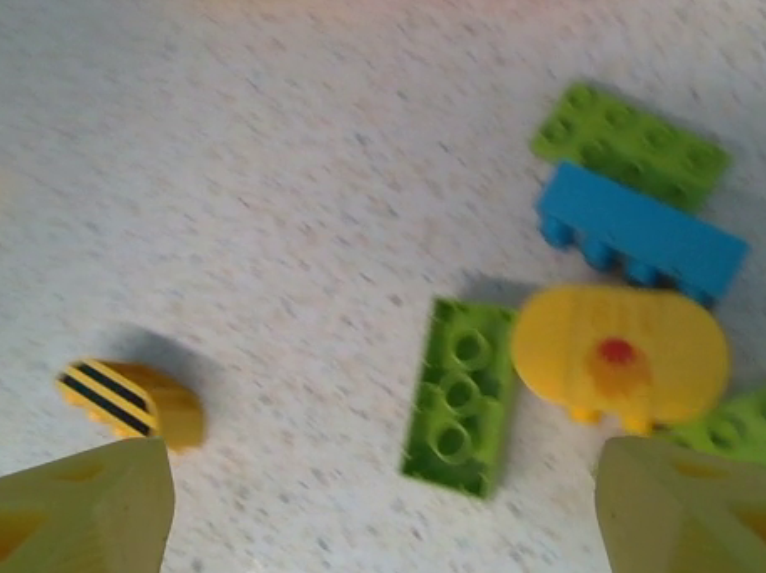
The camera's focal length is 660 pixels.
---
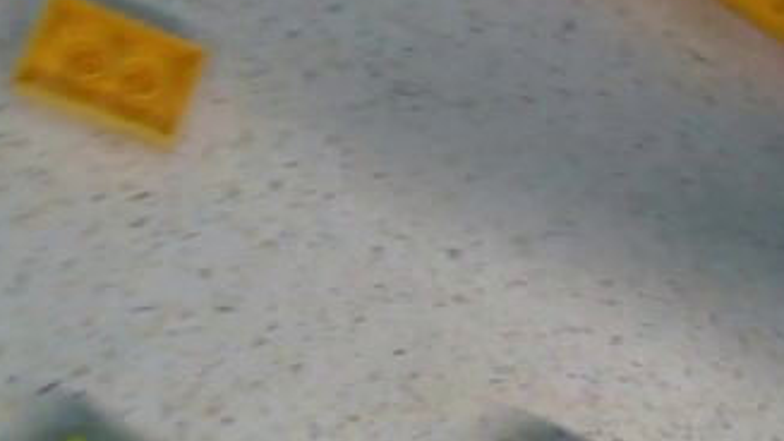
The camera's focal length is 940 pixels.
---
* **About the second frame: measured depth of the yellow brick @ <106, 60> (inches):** 11
